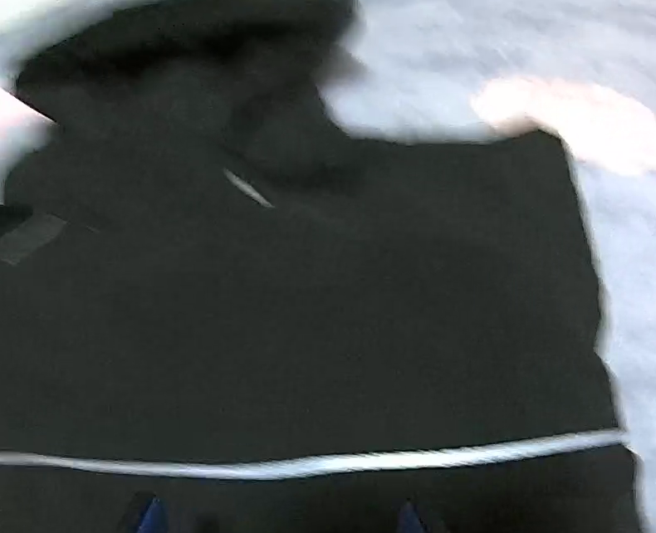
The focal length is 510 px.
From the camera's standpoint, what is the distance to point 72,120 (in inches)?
12.98

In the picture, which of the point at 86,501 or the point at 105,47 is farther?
the point at 105,47

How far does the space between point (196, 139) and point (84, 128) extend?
0.10m

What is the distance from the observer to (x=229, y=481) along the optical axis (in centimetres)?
15.1

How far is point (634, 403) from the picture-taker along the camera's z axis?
6.94 inches

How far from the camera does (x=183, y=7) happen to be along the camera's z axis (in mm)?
366

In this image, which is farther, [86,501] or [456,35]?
[456,35]

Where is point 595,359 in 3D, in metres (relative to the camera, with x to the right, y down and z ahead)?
(0.091, 0.027, 0.152)

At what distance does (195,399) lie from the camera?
0.576 feet

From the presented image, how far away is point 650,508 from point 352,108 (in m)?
0.30

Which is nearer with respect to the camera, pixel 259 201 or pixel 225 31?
pixel 259 201

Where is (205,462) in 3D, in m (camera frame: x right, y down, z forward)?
(-0.041, 0.065, 0.157)

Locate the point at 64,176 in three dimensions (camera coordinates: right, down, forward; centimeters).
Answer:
(-16.2, -6.3, 28.5)

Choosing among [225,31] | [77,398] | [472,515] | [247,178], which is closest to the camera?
[472,515]

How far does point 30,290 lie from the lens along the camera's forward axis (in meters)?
0.23

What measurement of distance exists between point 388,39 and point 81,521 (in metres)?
0.44

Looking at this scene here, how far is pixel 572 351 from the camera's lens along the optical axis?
0.15m

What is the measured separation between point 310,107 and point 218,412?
0.20 meters

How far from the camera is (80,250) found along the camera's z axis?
0.24m

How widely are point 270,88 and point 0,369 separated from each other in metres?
0.24

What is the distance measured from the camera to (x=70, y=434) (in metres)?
0.17

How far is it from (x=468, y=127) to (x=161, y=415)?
26.1cm

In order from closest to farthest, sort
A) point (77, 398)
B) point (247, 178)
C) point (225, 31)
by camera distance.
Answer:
point (77, 398) < point (247, 178) < point (225, 31)
